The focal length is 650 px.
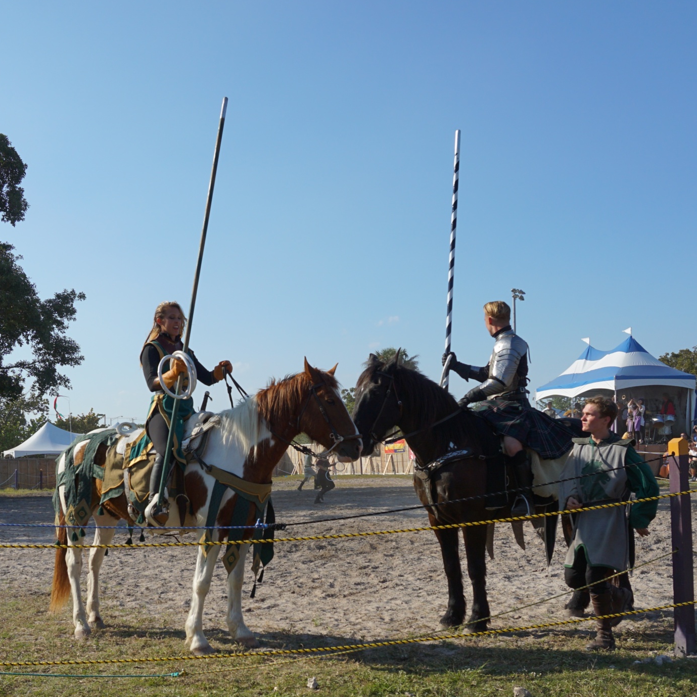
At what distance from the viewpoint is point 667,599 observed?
19.9 feet

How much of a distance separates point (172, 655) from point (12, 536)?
8490 millimetres

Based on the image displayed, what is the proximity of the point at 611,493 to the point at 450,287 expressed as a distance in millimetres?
4082

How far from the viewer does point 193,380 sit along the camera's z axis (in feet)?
15.8

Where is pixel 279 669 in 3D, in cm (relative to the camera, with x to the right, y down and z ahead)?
(-46, 213, 428)

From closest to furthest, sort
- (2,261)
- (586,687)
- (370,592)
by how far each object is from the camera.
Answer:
(586,687)
(370,592)
(2,261)

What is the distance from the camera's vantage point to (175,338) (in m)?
5.43

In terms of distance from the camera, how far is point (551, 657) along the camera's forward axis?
4.45m

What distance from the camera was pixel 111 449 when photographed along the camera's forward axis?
5.46 metres

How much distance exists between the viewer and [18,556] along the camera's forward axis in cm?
947

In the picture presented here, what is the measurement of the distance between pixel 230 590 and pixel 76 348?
57.5 ft

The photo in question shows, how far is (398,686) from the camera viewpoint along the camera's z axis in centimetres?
387

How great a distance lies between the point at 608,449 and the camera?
4609mm

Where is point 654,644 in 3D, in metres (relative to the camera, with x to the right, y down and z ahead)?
(2.21, 2.14, 4.67)

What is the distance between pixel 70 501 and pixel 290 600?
7.82 ft

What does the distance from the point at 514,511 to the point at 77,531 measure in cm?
370

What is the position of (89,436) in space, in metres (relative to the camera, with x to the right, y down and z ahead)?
(-2.33, 0.79, 5.80)

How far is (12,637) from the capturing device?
16.8 ft

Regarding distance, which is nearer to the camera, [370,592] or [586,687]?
[586,687]

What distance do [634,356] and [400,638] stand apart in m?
20.8

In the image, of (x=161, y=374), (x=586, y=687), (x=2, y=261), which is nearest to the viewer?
(x=586, y=687)

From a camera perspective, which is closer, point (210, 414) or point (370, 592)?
point (210, 414)

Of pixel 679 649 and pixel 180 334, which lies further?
pixel 180 334
